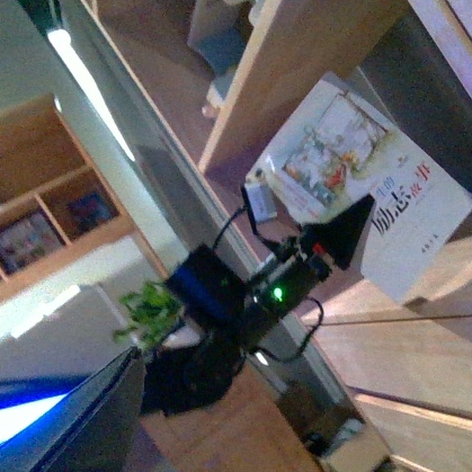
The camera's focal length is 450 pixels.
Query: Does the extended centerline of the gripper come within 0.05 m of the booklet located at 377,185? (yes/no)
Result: no
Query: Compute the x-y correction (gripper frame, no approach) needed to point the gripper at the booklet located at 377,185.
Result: right: 0.083 m; down: 0.092 m
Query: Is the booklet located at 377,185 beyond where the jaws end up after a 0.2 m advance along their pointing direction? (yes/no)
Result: yes
